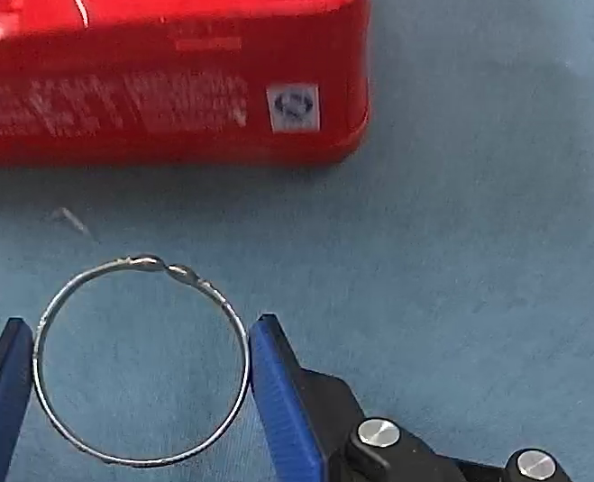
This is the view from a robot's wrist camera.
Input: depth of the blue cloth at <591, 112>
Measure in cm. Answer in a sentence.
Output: The blue cloth at <591, 112> has a depth from the camera of 18.4 centimeters.
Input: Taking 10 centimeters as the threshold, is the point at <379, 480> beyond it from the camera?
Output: nope
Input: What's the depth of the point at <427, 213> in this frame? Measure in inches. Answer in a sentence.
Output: From where the picture was taken, the point at <427, 213> is about 6.8 inches away.
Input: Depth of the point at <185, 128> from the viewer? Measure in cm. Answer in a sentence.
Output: The point at <185, 128> lies at roughly 16.4 centimeters from the camera.
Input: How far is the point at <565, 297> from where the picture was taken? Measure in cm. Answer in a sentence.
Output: In this image, the depth of the point at <565, 297> is roughly 15.8 centimeters.
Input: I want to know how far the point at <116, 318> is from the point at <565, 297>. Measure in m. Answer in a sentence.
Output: Between the point at <116, 318> and the point at <565, 297>, the distance is 0.140 meters.
